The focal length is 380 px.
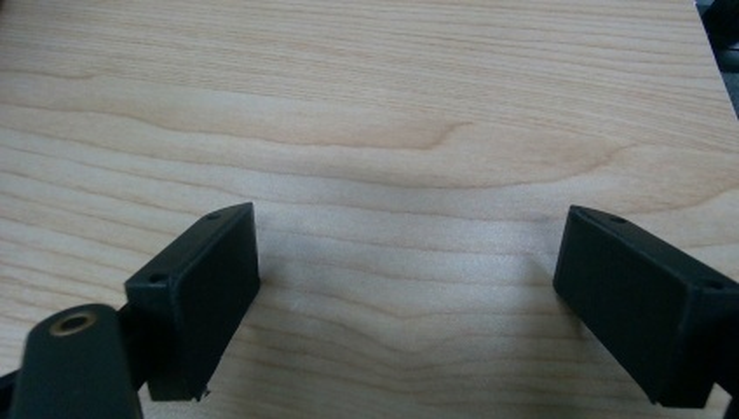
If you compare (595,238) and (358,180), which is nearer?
(595,238)

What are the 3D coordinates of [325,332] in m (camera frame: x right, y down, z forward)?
(-0.011, 0.031, 0.096)

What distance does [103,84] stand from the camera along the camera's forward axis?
0.449 feet

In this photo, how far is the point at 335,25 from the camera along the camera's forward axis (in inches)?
5.92

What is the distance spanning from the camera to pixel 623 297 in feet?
0.230

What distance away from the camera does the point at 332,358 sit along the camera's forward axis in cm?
9.3

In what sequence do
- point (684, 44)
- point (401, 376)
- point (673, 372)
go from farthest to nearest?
1. point (684, 44)
2. point (401, 376)
3. point (673, 372)

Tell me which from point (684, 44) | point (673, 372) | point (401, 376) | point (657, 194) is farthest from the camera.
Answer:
point (684, 44)

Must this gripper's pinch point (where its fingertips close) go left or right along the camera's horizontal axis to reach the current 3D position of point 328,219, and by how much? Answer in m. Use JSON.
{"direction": "left", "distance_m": 0.021}

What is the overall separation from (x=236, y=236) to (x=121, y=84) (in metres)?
0.099

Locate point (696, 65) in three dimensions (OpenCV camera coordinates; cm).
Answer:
(12.1, -5.3, 13.9)

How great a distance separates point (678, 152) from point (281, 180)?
0.418ft

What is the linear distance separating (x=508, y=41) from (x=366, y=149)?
75 mm

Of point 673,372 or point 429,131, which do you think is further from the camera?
point 429,131

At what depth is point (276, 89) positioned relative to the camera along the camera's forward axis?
0.442 feet

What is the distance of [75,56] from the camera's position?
144 millimetres

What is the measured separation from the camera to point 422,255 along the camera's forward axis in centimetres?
10.5

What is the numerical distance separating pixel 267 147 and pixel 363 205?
0.038m

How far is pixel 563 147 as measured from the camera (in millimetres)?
122

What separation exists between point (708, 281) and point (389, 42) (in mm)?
124

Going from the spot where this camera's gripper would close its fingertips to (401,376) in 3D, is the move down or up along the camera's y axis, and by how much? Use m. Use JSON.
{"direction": "down", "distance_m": 0.034}

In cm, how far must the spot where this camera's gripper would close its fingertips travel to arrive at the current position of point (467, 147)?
3.7

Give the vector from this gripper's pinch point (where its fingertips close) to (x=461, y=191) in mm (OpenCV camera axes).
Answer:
(19, -12, 3)

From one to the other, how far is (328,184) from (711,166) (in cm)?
12.1

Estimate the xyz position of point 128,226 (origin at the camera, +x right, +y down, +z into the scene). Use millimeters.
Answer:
(-71, 5, 111)

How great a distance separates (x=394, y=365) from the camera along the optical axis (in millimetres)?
92

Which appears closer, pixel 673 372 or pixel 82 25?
pixel 673 372
